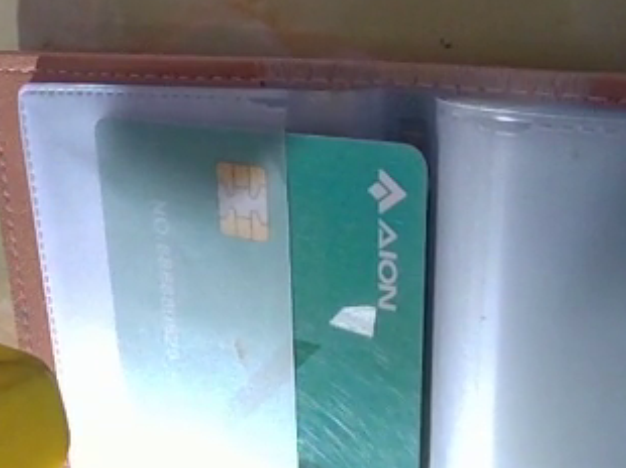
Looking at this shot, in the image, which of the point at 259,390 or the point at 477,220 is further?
the point at 259,390

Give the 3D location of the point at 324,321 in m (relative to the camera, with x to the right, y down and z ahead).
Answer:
(0.001, 0.012, 0.110)

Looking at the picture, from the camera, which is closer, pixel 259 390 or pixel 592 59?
pixel 592 59

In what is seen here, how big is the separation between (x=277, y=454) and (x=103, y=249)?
43 millimetres

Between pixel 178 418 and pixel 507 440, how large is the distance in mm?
56

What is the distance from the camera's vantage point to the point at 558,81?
0.314 ft

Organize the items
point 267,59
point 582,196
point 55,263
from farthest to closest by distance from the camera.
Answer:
point 55,263, point 267,59, point 582,196

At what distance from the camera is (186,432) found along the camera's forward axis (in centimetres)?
13.2

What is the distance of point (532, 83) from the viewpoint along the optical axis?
0.097 meters

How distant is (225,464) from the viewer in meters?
0.130

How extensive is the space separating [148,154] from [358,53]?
1.35 inches

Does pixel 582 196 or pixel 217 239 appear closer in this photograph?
pixel 582 196

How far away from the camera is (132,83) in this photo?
0.118 meters

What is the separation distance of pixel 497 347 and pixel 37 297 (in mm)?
95

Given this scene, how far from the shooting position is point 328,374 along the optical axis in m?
0.112

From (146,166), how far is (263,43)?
0.025 meters

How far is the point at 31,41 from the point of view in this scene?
13.4cm

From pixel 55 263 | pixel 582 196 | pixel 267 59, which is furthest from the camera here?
pixel 55 263

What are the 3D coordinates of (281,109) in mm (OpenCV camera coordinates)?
(-4, -16, 104)

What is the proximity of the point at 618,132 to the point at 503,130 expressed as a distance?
1.2 cm

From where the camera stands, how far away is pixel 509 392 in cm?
9.9

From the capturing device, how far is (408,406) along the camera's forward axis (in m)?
0.108

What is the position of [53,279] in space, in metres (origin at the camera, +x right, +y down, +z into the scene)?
(-0.047, 0.008, 0.137)
